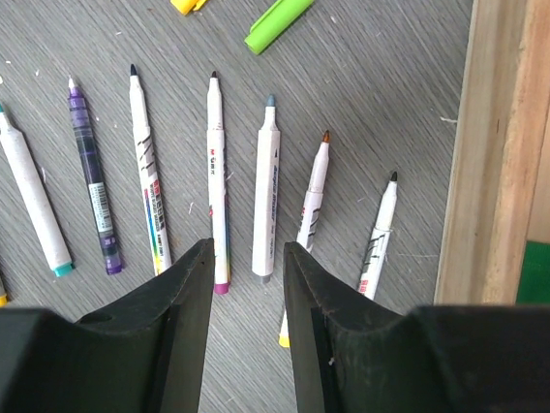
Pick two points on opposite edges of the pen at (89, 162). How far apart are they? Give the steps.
True size ≈ 12.0 cm
Opposite edges: (71, 77), (114, 272)
Apparent size = √((114 − 71)² + (272 − 77)²) = 200 px
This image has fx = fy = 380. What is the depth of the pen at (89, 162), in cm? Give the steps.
Distance = focal length × true size ÷ apparent size = 380 × 12.0 ÷ 200 = 22.8 cm
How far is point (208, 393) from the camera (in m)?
0.26
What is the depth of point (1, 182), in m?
0.24
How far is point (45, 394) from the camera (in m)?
0.04
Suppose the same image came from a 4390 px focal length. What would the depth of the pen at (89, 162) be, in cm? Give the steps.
Distance = focal length × true size ÷ apparent size = 4390 × 12.0 ÷ 200 = 263.4 cm
